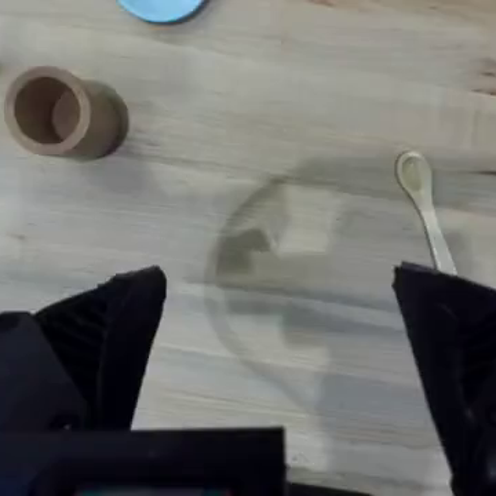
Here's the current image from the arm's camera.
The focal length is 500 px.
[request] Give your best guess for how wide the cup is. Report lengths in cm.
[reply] 5.4
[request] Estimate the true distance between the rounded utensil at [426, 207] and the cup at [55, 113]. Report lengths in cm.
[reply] 29.8
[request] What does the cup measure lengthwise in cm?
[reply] 8.5
